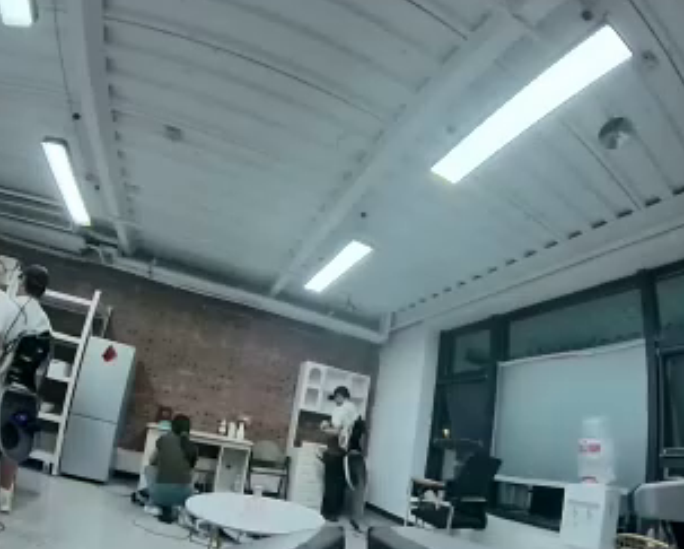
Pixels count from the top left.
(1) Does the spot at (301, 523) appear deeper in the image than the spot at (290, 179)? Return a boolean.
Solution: false
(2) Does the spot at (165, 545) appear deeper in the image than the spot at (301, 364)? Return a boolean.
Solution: false
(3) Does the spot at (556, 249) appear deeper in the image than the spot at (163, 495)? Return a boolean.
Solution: true
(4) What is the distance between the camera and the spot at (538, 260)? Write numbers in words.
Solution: three hundred three centimetres
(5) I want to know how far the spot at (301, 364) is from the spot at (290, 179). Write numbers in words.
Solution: two hundred seventy-four centimetres
